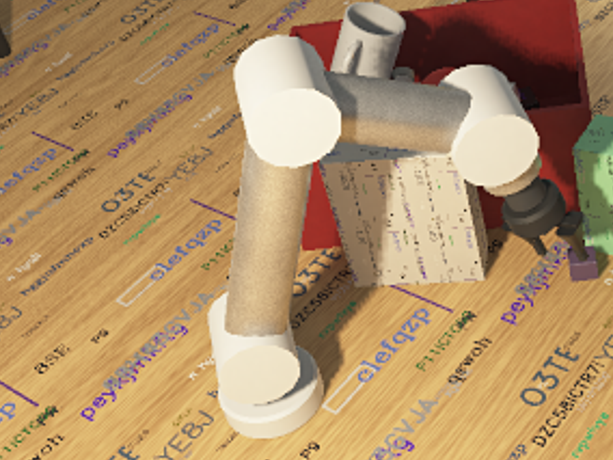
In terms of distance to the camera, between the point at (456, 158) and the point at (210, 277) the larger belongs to the point at (210, 277).
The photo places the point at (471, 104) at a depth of 119.5 centimeters.
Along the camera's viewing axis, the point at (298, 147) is 113.8 centimeters out.
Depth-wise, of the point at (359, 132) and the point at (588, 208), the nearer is the point at (359, 132).
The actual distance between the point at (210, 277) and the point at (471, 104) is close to 51.6 centimeters.
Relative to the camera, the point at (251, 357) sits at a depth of 129.5 centimeters.
